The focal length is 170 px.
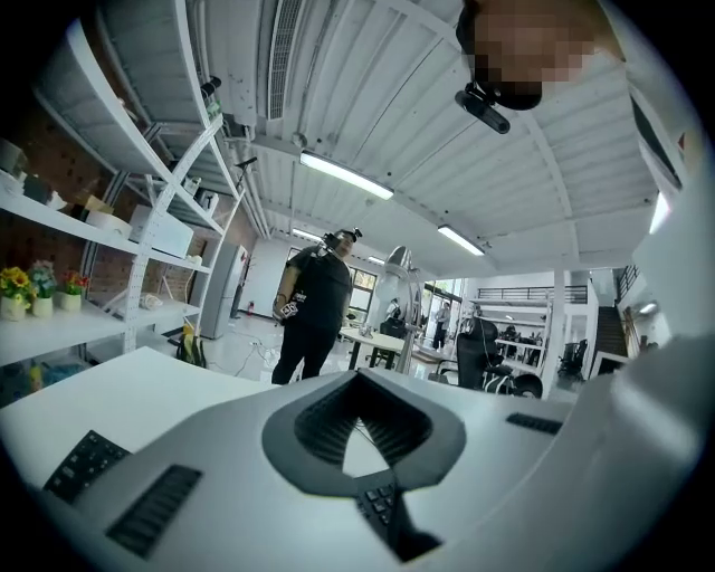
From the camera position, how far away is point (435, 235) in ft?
11.32

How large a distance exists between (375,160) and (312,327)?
2207 mm

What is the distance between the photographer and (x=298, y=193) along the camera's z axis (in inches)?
121.93

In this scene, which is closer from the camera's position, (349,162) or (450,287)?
(349,162)

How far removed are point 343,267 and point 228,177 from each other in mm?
1389

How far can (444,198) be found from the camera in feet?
7.61

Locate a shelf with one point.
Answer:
[79, 323]

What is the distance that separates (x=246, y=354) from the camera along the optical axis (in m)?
2.09

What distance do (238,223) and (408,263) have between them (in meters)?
4.24

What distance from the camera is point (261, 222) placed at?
3.92m

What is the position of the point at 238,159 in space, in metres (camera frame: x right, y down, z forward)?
(-1.617, -1.752, 1.697)

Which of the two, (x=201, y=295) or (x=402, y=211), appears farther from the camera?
(x=402, y=211)

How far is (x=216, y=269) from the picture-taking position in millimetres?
2127

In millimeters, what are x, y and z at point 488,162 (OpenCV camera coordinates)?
(1552, -1476, 1425)

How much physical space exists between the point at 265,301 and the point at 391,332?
3.66m

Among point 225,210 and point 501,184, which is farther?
point 225,210

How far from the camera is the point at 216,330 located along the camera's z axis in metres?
2.12

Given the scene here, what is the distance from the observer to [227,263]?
2213mm
